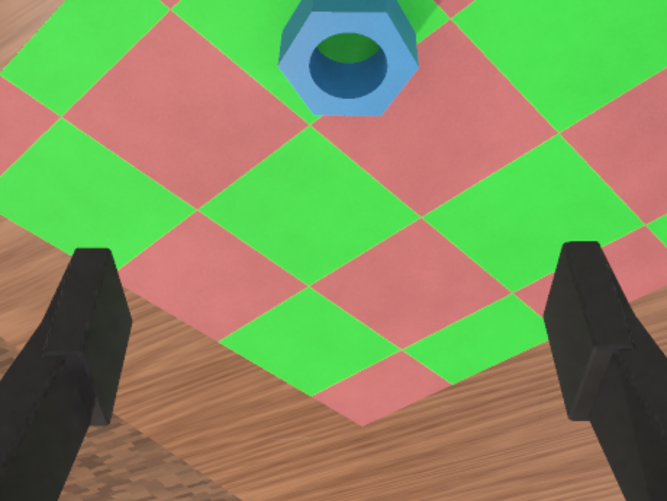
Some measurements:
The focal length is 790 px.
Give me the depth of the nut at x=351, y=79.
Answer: about 8.6 in
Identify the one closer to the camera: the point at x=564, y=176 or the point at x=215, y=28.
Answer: the point at x=215, y=28
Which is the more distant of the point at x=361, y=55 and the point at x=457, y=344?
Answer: the point at x=457, y=344
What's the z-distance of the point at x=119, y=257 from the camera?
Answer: about 11.3 in
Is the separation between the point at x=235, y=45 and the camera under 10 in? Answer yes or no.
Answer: yes
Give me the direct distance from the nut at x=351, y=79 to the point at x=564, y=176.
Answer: about 3.2 in
